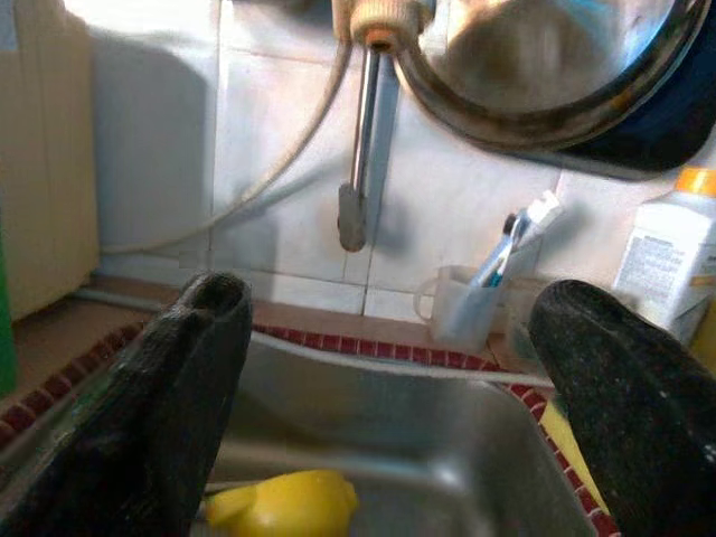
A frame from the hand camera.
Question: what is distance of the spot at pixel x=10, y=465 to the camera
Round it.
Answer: It's 29 cm away.

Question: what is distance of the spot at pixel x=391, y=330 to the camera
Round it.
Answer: It's 51 cm away.

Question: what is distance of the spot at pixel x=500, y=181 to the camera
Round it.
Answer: It's 49 cm away.

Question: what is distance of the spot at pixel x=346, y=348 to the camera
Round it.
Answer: It's 47 cm away.

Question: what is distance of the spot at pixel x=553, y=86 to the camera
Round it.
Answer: It's 39 cm away.

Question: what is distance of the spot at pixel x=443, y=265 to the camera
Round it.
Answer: It's 52 cm away.

